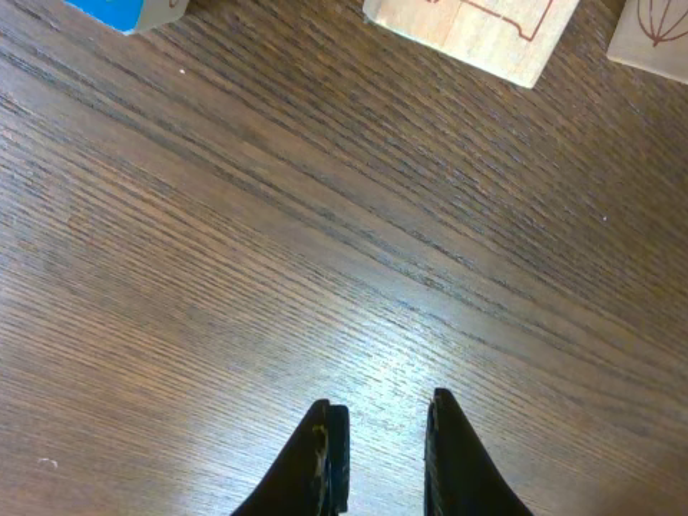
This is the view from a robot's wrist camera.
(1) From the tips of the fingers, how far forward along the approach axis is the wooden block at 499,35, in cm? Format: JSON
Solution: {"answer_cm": 1.5}
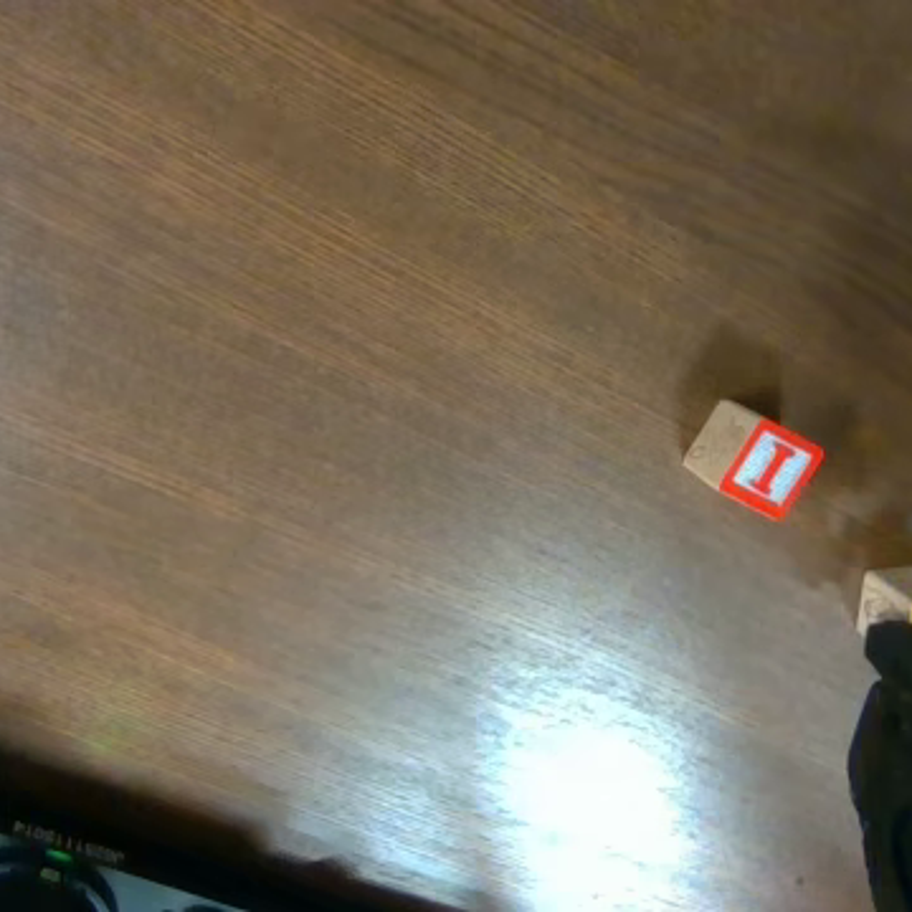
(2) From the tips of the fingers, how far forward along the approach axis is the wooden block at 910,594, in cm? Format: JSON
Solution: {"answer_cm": 20.6}
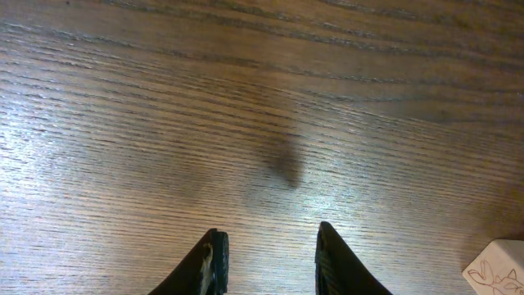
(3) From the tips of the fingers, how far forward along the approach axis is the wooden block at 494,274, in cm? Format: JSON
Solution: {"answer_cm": 2.2}
